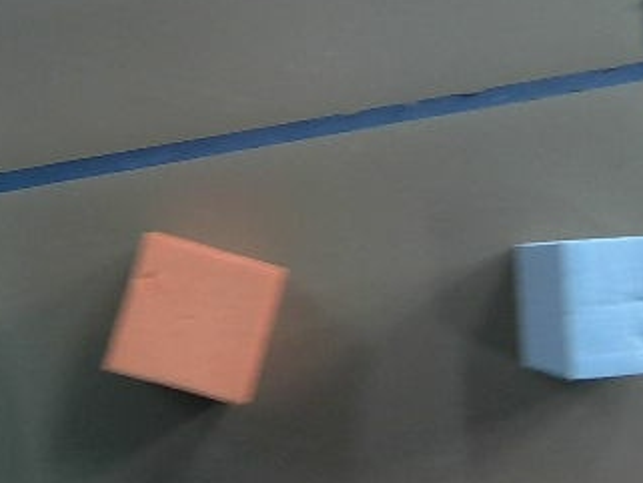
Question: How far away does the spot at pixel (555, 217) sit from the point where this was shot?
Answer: Depth: 48.8 centimeters.

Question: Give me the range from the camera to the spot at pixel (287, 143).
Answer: Maybe 46.9 centimeters.

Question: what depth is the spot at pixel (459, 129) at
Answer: I'd say 48.2 centimeters.

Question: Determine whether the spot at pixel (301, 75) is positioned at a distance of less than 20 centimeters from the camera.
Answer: No.

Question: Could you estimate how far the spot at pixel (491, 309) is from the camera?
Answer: Depth: 48.2 centimeters.

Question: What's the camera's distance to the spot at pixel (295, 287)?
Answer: It's 46.7 centimeters away.

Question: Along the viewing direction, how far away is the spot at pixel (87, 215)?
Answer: Depth: 45.3 centimeters.

